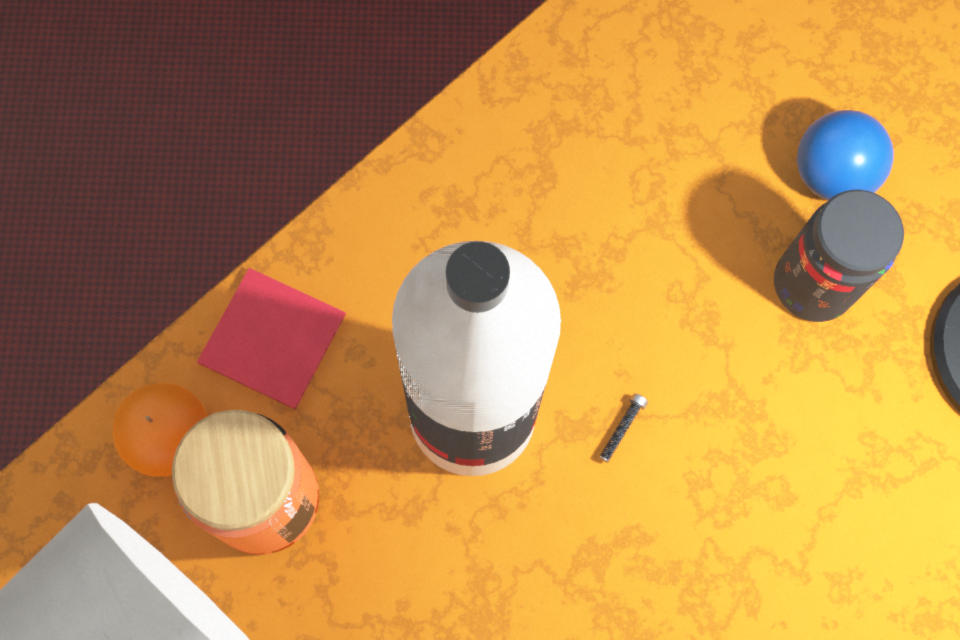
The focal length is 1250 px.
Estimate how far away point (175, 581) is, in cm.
38.0
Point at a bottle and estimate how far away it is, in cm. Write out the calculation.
Pixel: (474, 353)
Endpoints: (393, 336), (547, 377)
Apparent size = √((547 - 393)² + (377 - 336)²) = 159 px
Actual size ≈ 8.5 cm
Depth = focal length · actual size / apparent size = 1250 · 8.5 / 159 = 66.8 cm
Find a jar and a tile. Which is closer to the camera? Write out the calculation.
Jar: pixel (245, 482), depth ≈ 73.3 cm
Tile: pixel (271, 338), depth ≈ 88.3 cm
Compare the depths: 73.3 < 88.3
Closer to the camera: jar
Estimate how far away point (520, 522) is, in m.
0.85
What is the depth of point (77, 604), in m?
0.34
